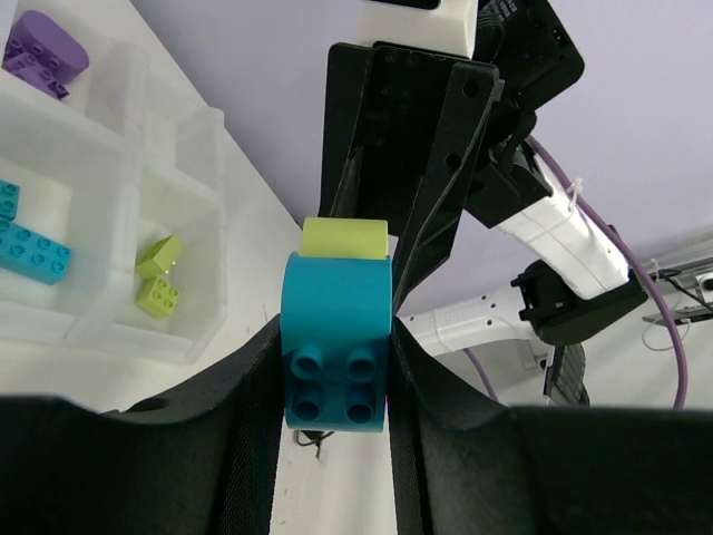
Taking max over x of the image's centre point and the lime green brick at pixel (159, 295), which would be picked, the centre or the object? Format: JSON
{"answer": "the centre"}
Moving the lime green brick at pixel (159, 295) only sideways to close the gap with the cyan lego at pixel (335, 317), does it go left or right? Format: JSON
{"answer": "right"}
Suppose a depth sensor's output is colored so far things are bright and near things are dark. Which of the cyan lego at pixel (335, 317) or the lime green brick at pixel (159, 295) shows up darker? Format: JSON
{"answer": "the cyan lego"}
